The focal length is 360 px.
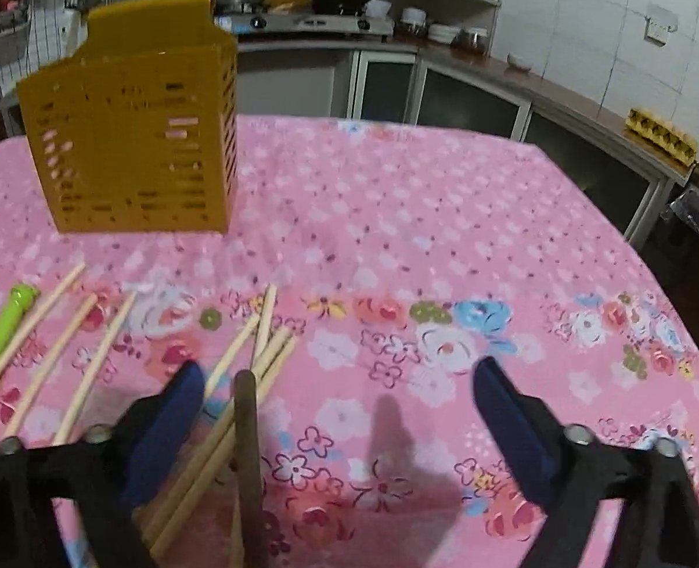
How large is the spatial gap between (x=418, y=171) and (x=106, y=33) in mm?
315

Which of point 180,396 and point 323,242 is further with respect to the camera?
point 323,242

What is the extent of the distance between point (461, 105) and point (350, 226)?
1184 millimetres

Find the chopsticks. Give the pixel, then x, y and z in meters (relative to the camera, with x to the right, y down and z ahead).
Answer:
[270,351], at (-0.041, 0.035, 0.180)

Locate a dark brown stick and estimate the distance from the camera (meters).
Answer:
(252, 459), 0.130 meters

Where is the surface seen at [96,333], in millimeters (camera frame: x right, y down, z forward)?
(-144, 31, 166)

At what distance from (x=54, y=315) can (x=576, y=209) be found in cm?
48.9

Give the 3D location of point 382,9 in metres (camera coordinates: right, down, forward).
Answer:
(0.177, -1.320, 1.350)

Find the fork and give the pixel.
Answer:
(2,331)

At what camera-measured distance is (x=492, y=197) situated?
329mm

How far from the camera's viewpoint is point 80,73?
0.140m

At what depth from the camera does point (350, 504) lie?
132mm

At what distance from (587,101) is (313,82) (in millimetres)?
1109

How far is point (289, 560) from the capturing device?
0.110 m

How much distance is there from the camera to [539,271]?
0.844ft

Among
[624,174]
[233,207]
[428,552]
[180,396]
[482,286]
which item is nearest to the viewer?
[180,396]

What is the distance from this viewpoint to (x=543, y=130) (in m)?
0.946

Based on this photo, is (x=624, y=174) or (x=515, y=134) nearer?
(x=624, y=174)

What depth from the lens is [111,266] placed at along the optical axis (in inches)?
7.93

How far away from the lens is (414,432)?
0.159 metres
